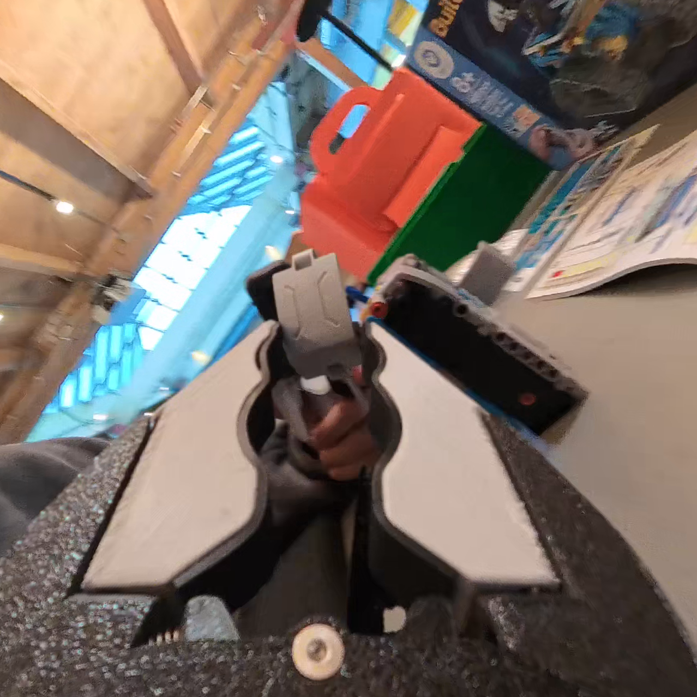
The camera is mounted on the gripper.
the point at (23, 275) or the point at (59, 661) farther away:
the point at (23, 275)
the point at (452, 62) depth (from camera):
48.4 cm
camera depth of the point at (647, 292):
24.3 cm
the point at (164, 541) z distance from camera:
6.5 cm
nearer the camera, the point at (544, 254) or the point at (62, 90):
the point at (544, 254)
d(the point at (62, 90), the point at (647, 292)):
446.0 cm
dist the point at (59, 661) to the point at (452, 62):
56.7 cm
